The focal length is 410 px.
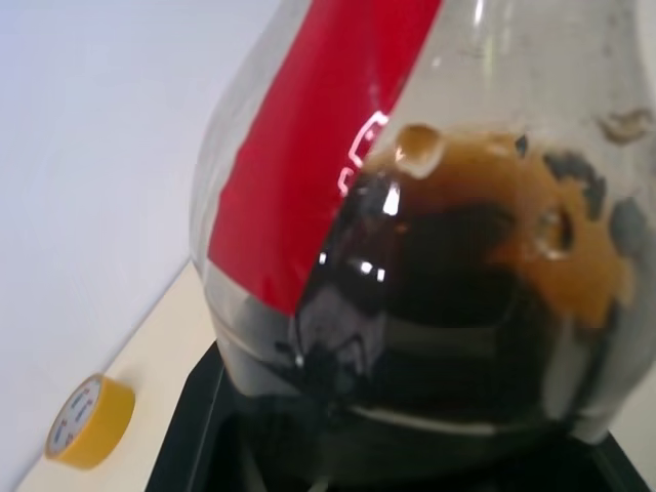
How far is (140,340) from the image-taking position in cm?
53.2

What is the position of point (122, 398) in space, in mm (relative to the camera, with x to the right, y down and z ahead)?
(-216, 159, 424)

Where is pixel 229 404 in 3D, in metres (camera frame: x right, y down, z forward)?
(-0.015, 0.025, 0.063)

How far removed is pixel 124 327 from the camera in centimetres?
54.6

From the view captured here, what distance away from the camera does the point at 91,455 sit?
1.339 ft

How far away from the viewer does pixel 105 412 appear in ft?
1.33

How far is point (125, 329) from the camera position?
54.7cm

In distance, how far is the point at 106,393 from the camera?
1.368ft

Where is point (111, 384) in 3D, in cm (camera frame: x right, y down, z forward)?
(-23.1, 14.7, 42.9)

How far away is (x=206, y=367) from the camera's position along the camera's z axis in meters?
0.07

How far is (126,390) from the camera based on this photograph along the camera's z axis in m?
0.44

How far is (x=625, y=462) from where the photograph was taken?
0.218ft
